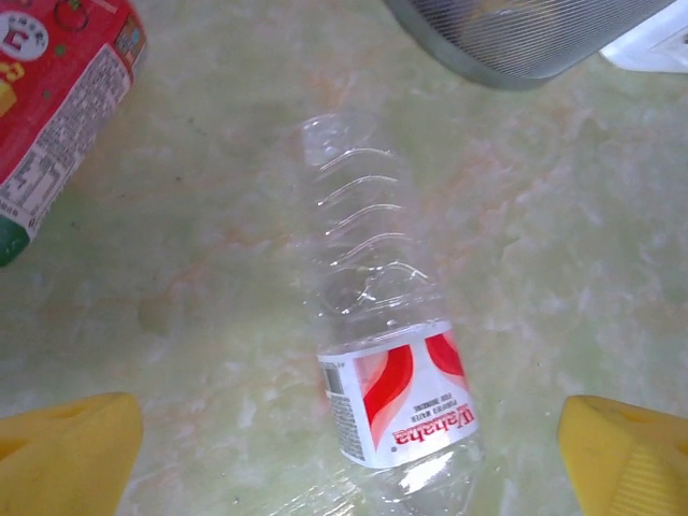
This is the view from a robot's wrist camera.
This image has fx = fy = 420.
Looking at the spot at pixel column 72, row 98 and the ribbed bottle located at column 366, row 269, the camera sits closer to the spot at pixel column 72, row 98.
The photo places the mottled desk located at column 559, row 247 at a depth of 314 mm.
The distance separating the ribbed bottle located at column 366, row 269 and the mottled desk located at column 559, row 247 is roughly 164 mm.
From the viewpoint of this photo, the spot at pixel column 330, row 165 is 254 mm away.
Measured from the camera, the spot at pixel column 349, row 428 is 184 mm away.
